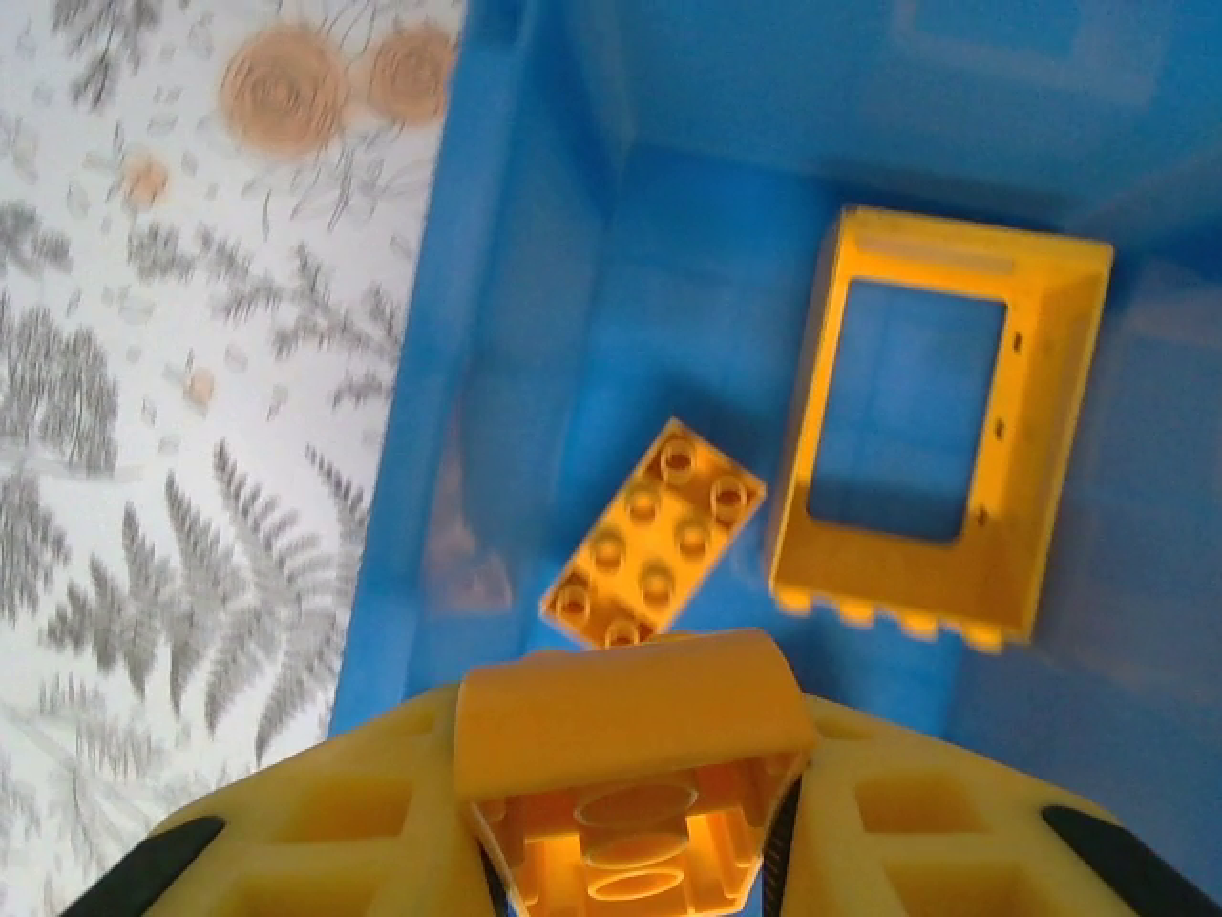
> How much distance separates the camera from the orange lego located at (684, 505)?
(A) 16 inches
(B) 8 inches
B
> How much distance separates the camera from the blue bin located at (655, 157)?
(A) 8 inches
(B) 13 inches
A
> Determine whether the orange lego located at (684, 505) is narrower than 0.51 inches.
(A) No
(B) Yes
A
